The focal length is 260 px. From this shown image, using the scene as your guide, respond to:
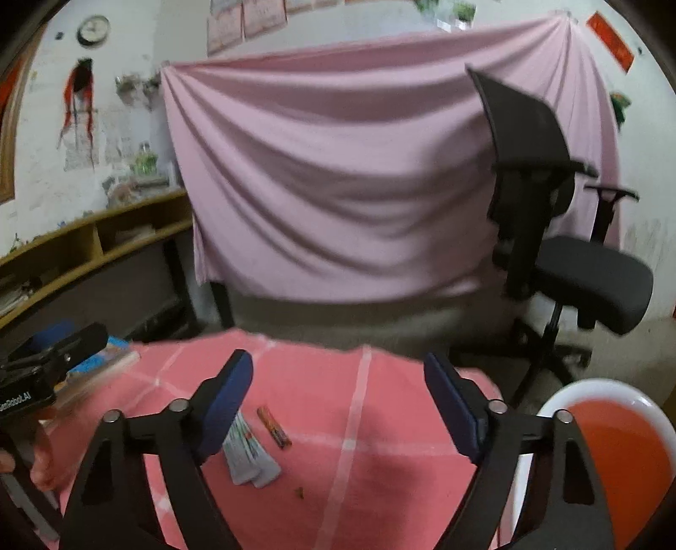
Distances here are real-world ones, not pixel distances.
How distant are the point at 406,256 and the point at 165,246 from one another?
1.158 metres

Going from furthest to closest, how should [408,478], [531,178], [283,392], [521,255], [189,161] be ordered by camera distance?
[189,161] > [521,255] > [531,178] > [283,392] > [408,478]

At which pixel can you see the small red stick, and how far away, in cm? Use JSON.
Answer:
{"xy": [274, 426], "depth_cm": 17.2}

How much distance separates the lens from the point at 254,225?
920mm

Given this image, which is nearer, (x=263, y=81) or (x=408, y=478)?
(x=408, y=478)

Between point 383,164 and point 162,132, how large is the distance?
3.596 feet

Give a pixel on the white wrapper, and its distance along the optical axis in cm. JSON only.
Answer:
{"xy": [249, 456], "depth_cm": 14.6}

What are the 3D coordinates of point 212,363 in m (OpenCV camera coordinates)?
(-0.129, 0.085, 0.240)

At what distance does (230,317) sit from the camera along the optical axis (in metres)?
1.214

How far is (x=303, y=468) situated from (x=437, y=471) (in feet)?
0.296

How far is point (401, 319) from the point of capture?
104.2cm

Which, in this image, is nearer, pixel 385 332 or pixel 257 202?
pixel 257 202

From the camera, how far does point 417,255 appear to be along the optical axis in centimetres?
85.8

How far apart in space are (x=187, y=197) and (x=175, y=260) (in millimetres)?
442

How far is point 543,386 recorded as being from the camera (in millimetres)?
597

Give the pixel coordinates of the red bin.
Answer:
(625,456)

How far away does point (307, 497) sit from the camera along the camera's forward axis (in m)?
0.120

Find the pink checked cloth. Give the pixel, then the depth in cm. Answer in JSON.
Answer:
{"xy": [380, 486], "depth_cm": 12.5}

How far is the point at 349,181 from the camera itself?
0.793m

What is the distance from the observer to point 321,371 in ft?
0.738

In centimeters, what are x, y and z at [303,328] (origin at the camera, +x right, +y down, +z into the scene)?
(-14.6, 20.5, 115.4)
